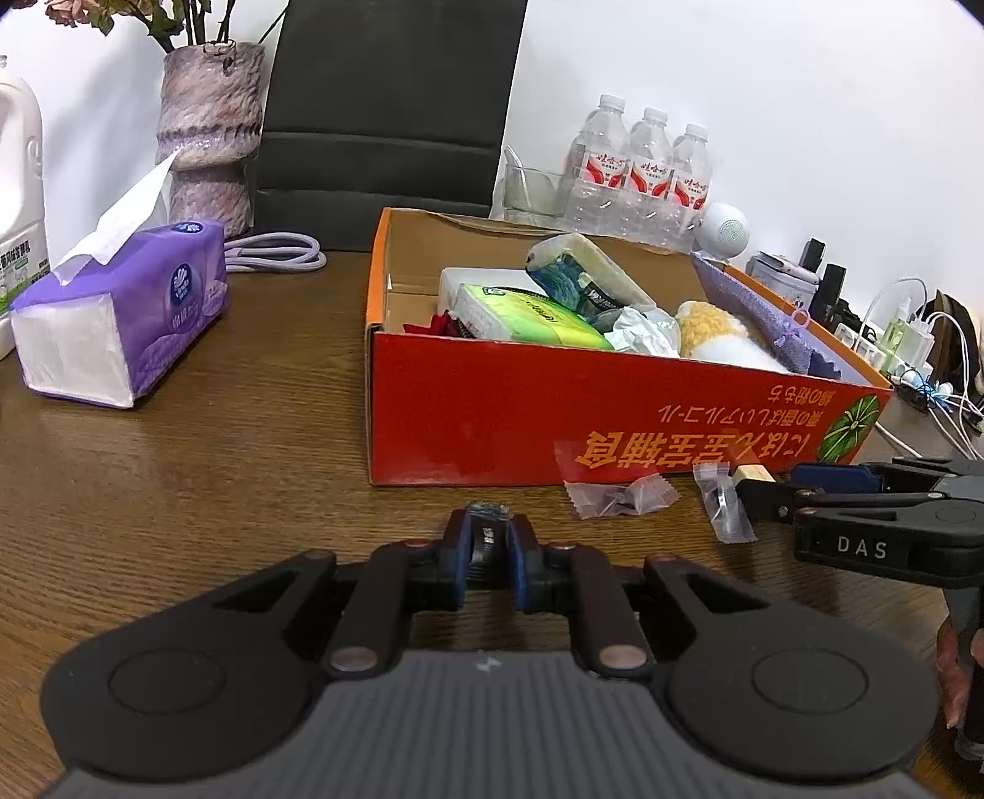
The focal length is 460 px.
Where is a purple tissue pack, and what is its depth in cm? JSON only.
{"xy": [117, 314], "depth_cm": 16.2}
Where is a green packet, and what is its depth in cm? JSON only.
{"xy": [493, 314], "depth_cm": 19.3}
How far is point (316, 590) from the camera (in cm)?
7.8
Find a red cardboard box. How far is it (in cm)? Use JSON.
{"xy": [456, 412], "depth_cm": 16.8}
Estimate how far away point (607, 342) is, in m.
0.219
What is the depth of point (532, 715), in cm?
4.8
